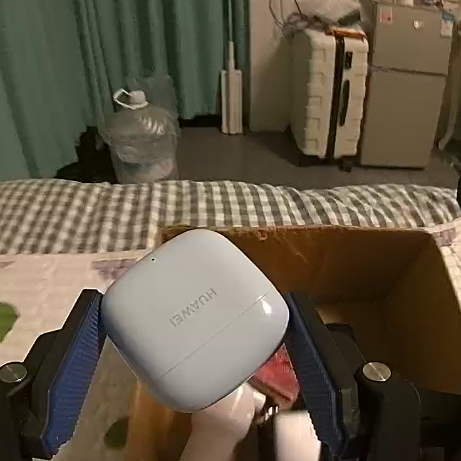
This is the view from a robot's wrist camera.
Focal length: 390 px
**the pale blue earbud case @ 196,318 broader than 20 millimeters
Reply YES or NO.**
YES

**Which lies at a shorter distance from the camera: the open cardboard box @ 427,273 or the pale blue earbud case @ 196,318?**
pale blue earbud case

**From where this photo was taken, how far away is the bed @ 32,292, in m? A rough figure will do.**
0.35

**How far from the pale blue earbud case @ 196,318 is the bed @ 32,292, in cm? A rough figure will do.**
31

